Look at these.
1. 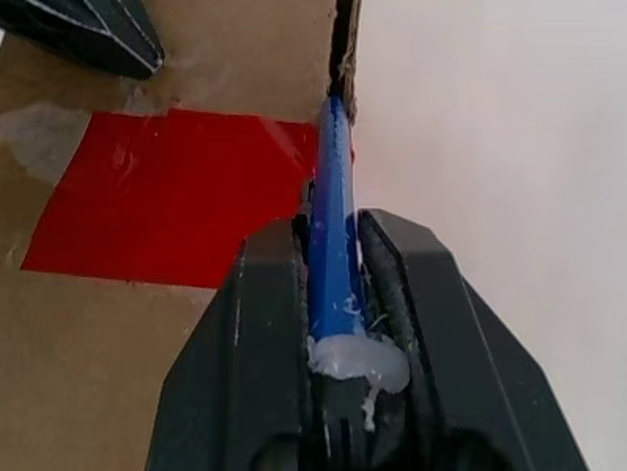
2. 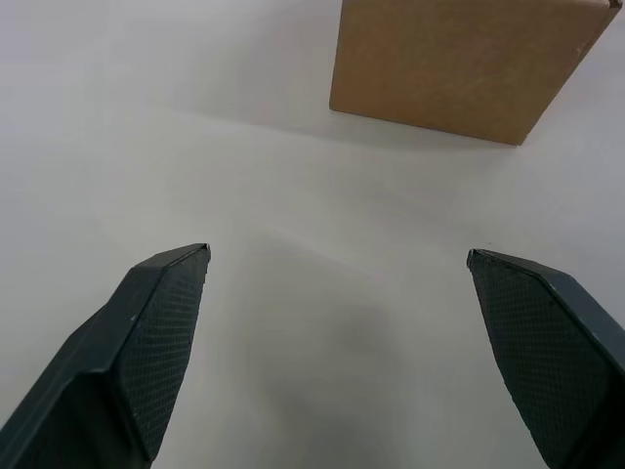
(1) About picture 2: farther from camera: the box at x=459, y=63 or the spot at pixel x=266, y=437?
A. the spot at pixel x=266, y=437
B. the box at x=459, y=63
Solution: B
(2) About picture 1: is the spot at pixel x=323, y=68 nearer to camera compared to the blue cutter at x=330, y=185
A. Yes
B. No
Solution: B
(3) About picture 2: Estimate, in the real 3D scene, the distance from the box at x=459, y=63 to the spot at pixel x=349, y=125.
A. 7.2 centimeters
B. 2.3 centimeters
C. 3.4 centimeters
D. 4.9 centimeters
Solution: D
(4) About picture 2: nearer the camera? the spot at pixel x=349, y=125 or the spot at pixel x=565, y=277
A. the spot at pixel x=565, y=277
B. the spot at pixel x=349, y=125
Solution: A
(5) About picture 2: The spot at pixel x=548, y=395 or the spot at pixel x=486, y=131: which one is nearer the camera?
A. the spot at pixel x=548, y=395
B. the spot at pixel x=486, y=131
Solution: A
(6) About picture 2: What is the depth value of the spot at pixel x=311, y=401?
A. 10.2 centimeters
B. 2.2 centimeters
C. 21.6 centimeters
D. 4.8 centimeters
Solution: A
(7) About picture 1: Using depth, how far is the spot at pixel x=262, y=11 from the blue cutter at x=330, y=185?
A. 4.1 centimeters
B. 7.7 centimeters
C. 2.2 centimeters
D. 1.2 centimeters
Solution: B
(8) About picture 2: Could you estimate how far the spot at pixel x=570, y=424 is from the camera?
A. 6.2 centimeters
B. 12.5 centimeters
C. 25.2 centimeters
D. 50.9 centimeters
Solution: A
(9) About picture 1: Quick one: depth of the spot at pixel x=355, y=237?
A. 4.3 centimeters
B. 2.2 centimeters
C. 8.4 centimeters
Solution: C
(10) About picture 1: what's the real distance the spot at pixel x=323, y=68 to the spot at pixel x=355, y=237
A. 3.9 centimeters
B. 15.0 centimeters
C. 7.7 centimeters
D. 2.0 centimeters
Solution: C
